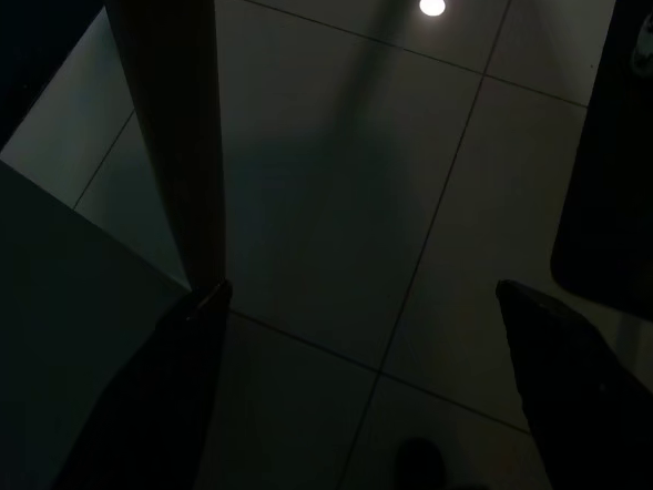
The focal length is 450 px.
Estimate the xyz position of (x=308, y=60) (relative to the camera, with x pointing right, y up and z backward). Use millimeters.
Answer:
(-34, 355, -850)

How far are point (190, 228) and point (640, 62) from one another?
89.3 cm

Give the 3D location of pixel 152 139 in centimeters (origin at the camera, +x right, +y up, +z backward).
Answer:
(-9.1, 5.6, -23.3)

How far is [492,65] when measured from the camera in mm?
842

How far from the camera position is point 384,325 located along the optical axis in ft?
2.280

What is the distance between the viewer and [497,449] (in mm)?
636

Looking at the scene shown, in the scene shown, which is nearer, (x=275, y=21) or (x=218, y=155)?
(x=218, y=155)

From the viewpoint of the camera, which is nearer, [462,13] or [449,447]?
[449,447]

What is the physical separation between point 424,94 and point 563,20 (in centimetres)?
33.7

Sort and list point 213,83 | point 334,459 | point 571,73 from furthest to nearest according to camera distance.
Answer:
point 571,73 > point 334,459 > point 213,83

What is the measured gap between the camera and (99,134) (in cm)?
81.9

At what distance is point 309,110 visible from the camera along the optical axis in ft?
2.700

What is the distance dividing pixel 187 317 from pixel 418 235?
0.679m

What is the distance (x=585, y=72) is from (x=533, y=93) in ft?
0.378

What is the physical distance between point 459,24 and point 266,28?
38.2 centimetres

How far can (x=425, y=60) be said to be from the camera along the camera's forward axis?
84.8cm

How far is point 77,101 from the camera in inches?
32.99

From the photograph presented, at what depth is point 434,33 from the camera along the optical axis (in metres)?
0.862

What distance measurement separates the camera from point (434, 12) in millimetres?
874

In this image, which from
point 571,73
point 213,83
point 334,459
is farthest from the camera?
point 571,73

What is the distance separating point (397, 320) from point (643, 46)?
0.678m

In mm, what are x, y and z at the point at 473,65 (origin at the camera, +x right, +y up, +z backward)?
(284, 344, -843)

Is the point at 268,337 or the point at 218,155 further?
the point at 268,337
